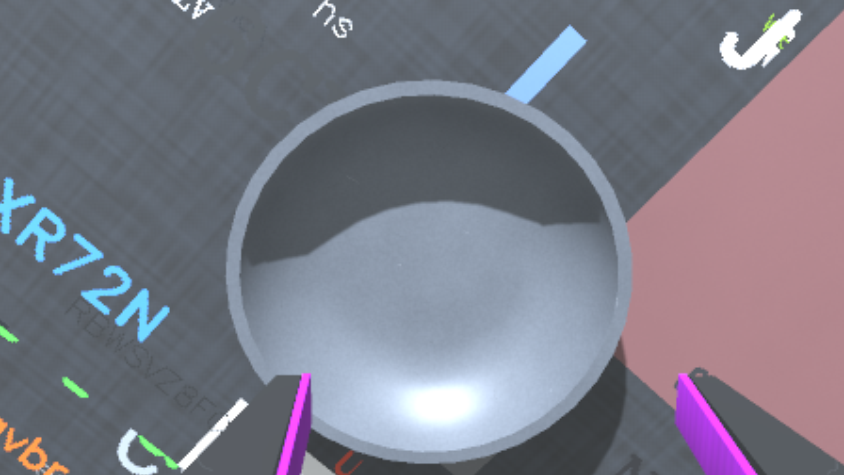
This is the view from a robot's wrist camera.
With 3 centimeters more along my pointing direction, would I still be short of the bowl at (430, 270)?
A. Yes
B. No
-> A. Yes
